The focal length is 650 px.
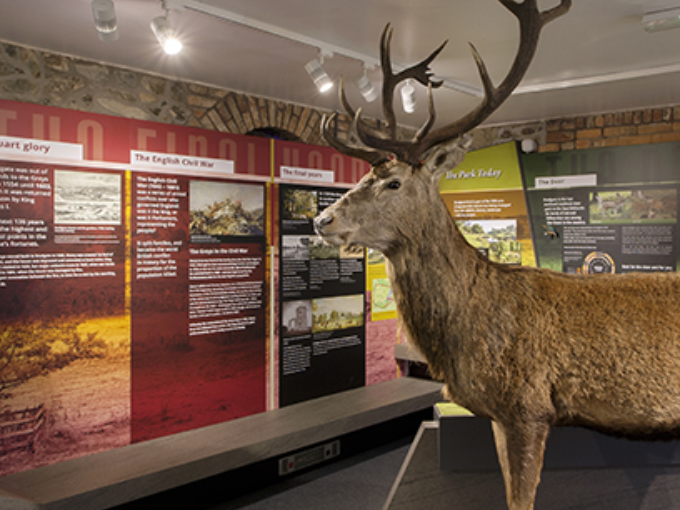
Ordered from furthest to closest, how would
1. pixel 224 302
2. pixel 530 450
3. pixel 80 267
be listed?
pixel 224 302, pixel 80 267, pixel 530 450

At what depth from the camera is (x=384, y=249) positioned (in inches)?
80.5

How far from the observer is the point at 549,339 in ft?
6.55

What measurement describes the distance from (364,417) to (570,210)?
2443 mm

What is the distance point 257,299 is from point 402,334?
2.81 metres

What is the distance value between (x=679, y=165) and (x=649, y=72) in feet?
3.86

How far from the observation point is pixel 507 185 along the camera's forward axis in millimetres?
5759

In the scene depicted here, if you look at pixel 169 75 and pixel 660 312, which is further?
pixel 169 75

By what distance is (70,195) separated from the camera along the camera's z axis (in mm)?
3872

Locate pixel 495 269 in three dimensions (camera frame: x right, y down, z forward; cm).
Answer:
(54, 5, 215)

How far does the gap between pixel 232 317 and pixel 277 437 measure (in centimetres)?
97

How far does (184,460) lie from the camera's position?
145 inches

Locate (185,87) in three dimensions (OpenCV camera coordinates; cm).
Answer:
(-101, -114, 451)

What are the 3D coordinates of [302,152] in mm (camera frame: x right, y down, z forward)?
(-265, -818, 5173)

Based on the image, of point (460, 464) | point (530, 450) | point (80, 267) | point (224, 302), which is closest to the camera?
point (530, 450)

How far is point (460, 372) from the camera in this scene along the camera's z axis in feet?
6.64

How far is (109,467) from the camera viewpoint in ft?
12.0

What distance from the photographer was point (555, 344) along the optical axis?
1992mm

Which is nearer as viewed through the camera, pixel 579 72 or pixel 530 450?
pixel 530 450

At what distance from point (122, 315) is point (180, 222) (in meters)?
0.69

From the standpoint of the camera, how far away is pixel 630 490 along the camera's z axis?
101 inches

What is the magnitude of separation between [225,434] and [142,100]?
7.13 feet

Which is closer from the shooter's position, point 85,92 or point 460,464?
point 460,464
